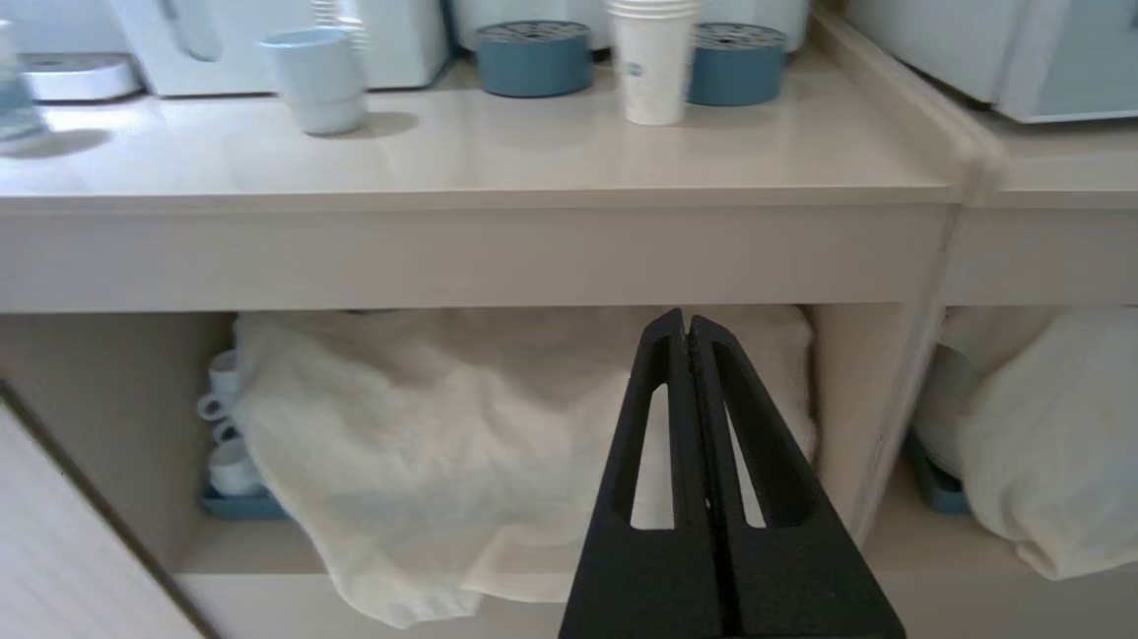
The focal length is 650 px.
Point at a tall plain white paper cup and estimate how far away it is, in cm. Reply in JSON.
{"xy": [663, 35], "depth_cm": 52.1}
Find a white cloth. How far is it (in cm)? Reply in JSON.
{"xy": [427, 416], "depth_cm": 75.8}
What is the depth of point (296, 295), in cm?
52.2
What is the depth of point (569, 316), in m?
0.830
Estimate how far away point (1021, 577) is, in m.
0.776
